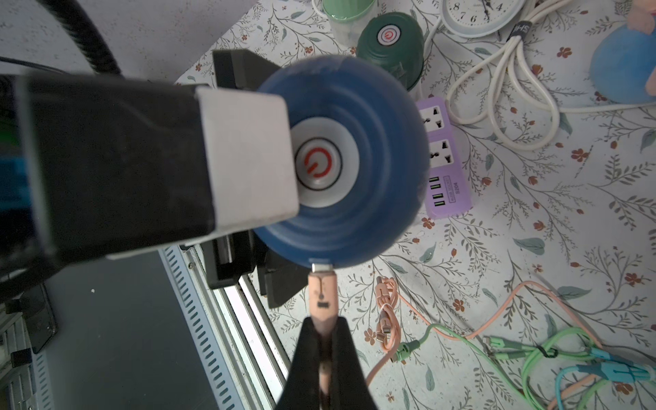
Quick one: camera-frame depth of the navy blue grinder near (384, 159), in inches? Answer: about 3.0 inches
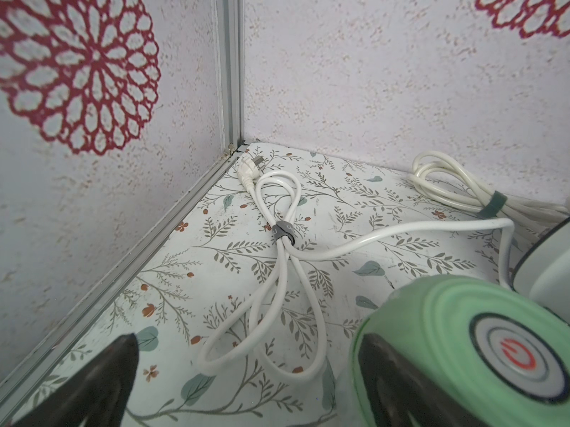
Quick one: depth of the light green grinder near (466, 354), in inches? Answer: about 3.5 inches
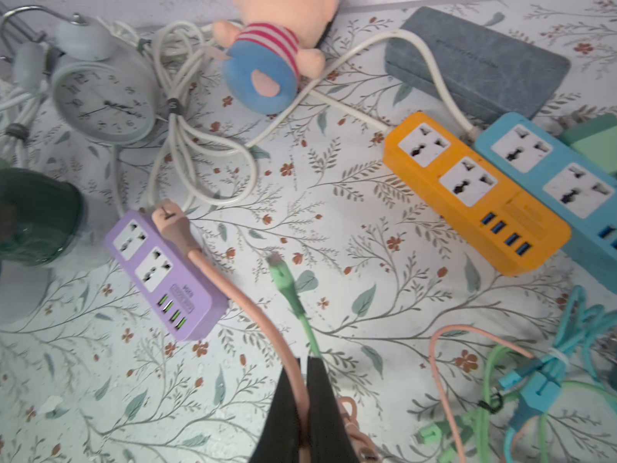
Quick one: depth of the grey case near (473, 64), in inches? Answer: about 10.2 inches
